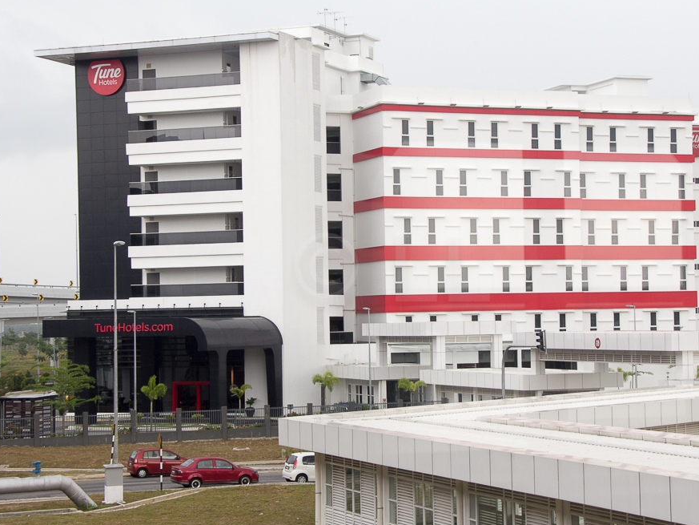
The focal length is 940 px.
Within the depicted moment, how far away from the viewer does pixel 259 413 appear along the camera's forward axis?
61.2 m

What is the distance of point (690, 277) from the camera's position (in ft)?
252

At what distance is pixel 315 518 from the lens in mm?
27317

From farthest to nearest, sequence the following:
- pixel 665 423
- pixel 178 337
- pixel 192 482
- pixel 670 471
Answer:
pixel 178 337 > pixel 192 482 > pixel 665 423 > pixel 670 471

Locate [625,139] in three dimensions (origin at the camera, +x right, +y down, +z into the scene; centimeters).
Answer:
(2276, -1017, 7644)

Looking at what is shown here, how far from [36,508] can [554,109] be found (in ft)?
171

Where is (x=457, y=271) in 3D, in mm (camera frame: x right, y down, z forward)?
(8328, 677, 72005)

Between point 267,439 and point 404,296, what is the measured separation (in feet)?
61.0

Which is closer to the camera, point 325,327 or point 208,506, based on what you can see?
point 208,506

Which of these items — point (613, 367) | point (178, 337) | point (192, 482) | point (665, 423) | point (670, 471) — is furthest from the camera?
point (178, 337)

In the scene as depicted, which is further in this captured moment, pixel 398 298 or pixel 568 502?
pixel 398 298

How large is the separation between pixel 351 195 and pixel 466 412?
45490 mm

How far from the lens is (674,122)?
3037 inches

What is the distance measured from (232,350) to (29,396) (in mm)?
15932

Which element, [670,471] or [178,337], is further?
[178,337]

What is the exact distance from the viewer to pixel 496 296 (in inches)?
2859

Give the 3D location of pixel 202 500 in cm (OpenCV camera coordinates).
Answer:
(-537, 868, 3451)

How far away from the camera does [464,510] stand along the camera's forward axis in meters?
22.1

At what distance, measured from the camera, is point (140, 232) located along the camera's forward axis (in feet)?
230

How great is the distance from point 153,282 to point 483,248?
25.1m

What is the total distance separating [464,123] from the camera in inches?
2850

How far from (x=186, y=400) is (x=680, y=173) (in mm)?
43788

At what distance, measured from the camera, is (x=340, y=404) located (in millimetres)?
65129
